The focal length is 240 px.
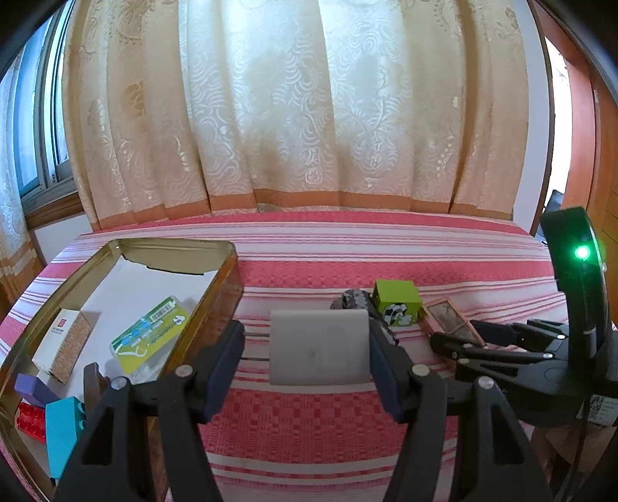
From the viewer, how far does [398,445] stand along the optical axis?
4.32 inches

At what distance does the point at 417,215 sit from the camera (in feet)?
1.411

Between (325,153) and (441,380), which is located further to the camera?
(325,153)

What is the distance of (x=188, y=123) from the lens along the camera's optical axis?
0.317m

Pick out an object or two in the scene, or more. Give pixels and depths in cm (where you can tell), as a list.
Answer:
- patterned carton (64,344)
- open gold tin (228,251)
- flat white charger-like block (319,346): 10.0 cm
- green floss-pick packet (151,334): 14.5 cm
- striped bedspread (386,267): 28.3 cm

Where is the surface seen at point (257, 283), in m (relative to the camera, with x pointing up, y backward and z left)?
(-0.021, -0.256, 0.050)

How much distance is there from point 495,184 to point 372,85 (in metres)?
0.378

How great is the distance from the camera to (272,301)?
0.232m

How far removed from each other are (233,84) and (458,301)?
46.8 centimetres

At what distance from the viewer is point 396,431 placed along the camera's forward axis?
0.119 meters

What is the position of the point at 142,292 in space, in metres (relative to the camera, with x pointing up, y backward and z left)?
(-0.033, -0.222, 0.182)

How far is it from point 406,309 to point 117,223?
0.569 meters

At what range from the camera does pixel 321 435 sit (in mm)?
122

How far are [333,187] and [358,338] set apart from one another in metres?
0.357

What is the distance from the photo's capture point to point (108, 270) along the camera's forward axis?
9.17 inches

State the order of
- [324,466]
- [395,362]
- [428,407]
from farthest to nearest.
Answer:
[324,466] → [395,362] → [428,407]

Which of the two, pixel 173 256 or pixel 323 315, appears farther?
pixel 173 256

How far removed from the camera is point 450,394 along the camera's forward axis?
0.062 m
